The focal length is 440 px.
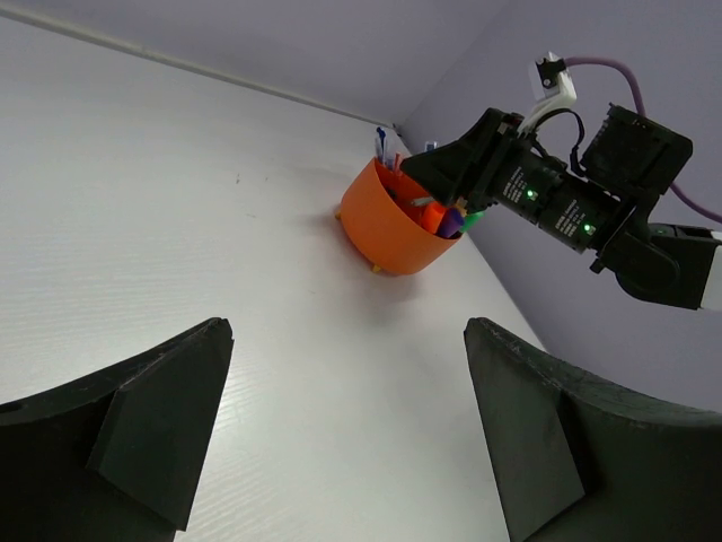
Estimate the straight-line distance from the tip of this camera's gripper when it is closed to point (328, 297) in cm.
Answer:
33.0

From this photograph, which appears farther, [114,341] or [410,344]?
[410,344]

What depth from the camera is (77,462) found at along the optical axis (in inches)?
2.81

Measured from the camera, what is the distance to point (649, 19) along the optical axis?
668mm

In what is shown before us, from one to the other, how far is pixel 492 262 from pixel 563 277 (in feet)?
0.447

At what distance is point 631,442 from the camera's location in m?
0.059

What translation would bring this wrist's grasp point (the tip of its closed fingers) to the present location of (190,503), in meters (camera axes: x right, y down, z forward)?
(-0.041, 0.044, -0.033)

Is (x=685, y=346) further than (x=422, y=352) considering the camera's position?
Yes

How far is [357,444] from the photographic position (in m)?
0.385

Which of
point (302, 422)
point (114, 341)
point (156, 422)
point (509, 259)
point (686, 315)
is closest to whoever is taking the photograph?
point (156, 422)

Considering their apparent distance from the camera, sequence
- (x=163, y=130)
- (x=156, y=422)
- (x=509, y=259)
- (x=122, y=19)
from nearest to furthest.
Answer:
(x=156, y=422) → (x=163, y=130) → (x=122, y=19) → (x=509, y=259)

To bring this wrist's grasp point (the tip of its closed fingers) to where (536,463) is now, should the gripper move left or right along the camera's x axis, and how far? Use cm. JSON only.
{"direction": "right", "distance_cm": 4.2}

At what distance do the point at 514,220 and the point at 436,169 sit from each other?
1.439 feet

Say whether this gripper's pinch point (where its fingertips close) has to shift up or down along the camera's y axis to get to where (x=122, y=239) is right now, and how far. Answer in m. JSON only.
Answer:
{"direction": "up", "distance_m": 0.047}

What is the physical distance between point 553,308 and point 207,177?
62.6 centimetres

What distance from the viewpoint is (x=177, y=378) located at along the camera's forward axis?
0.109 m

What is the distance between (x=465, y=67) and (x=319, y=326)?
0.680 metres

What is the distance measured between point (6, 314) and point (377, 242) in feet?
1.163

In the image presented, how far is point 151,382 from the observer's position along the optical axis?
9.6 centimetres

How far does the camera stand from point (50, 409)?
0.073 m

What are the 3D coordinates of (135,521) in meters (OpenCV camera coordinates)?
(-0.047, 0.050, 0.090)

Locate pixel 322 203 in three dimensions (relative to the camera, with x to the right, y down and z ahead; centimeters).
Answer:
(-5.5, -9.6, 57.8)

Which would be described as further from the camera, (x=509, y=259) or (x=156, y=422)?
(x=509, y=259)

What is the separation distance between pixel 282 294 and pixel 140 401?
0.348 metres

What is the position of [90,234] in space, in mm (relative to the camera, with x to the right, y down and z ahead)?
(-217, -34, 346)

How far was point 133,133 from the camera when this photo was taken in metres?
0.441

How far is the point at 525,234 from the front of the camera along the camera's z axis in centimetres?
82.0
